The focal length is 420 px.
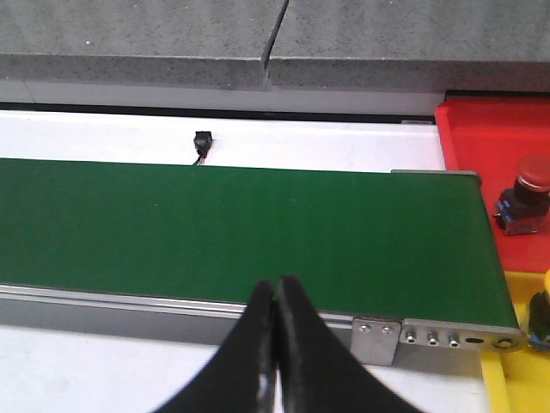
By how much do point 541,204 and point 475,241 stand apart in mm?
103

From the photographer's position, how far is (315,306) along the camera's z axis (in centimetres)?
30.7

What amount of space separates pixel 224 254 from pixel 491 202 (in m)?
0.293

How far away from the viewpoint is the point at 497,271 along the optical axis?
0.317 meters

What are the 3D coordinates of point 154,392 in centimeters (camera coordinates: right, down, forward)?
(-9.5, 15.7, 34.1)

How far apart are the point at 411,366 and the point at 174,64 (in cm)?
43.0

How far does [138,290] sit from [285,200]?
14.4 cm

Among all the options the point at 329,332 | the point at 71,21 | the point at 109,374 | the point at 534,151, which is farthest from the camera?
the point at 71,21

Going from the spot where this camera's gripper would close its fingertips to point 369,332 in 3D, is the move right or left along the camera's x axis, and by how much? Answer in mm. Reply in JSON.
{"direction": "right", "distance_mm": 67}

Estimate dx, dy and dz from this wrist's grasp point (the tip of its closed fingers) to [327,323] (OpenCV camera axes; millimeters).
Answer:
(37, 60, 191)

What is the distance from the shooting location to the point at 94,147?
0.572m

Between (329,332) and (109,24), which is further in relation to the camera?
(109,24)

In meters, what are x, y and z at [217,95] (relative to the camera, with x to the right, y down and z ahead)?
(-0.075, -0.138, 0.577)

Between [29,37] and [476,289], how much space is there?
2.104ft

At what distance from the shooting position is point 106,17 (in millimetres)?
631

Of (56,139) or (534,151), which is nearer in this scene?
(534,151)

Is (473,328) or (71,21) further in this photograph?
(71,21)

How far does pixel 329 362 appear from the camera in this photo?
0.073 meters

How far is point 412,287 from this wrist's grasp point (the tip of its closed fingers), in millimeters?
221

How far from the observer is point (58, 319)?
369mm

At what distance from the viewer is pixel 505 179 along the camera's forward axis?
1.552ft

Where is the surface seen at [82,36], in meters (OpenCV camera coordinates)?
(-0.264, -0.221, 0.591)

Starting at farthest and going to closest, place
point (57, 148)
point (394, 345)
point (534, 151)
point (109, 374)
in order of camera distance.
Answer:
point (57, 148), point (534, 151), point (109, 374), point (394, 345)

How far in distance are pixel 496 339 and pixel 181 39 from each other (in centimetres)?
49.2

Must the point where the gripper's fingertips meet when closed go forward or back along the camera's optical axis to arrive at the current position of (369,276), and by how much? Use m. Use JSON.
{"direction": "forward", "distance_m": 0.204}

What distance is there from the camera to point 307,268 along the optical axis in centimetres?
33.0

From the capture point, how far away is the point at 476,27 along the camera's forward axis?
1.728 feet
